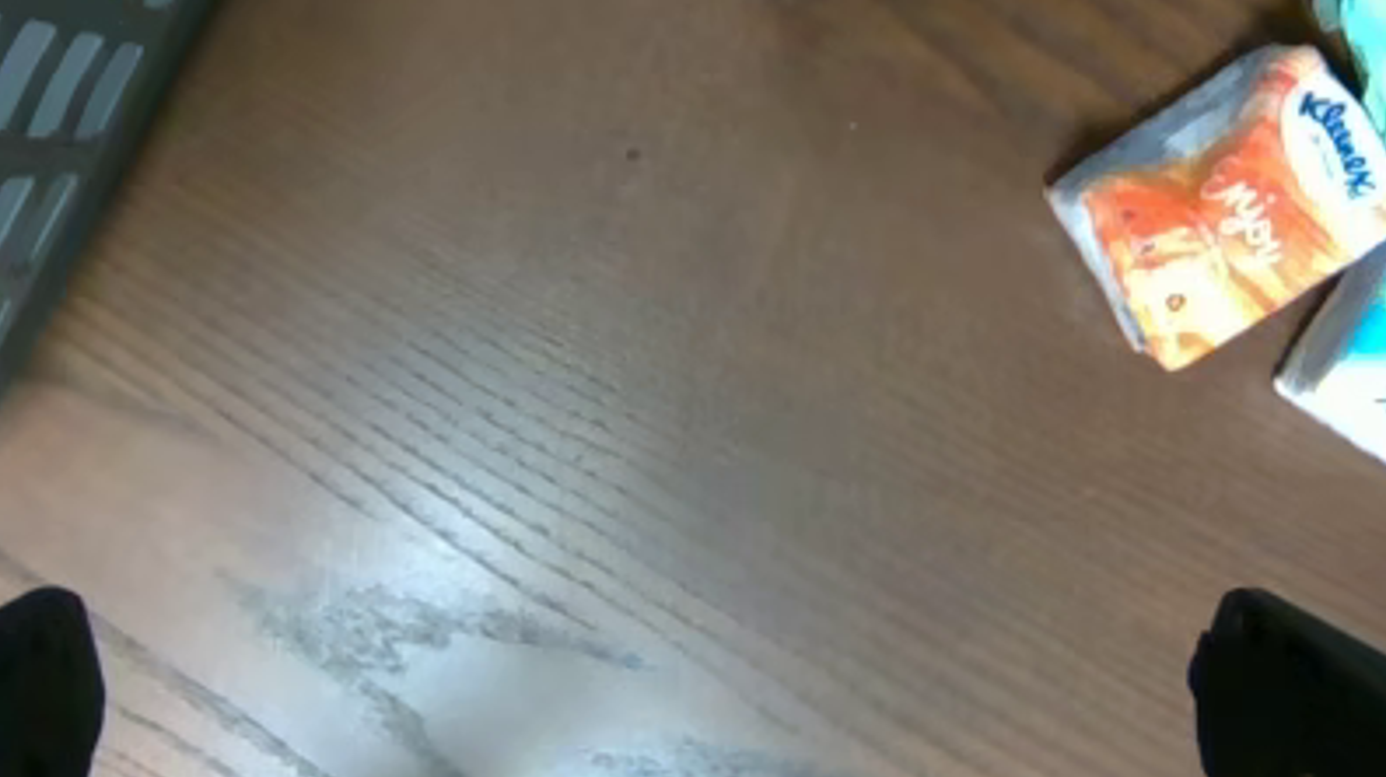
Ignore everything else; how wide is the orange packet at (x=1237, y=201) (inches)? -> 2.9
Checking: how far is the orange packet at (x=1237, y=201) from my camera right now (inches)? -> 10.7
